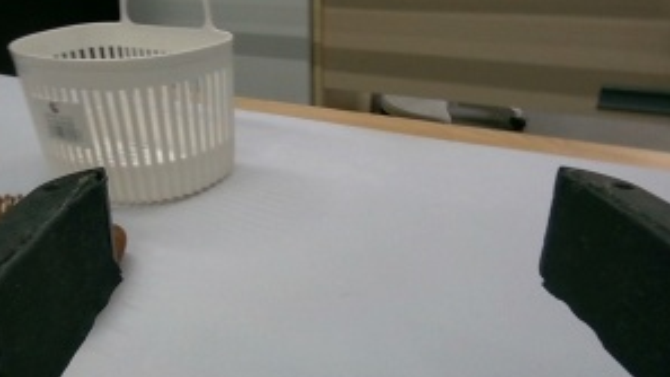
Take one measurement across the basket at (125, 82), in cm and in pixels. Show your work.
Actual size ≈ 14.5 cm
Opposite edges: (41, 142), (231, 40)
Apparent size = √((231 - 41)² + (142 - 40)²) = 216 px
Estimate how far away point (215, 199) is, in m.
0.333
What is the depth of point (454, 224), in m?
0.293
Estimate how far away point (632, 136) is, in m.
1.524
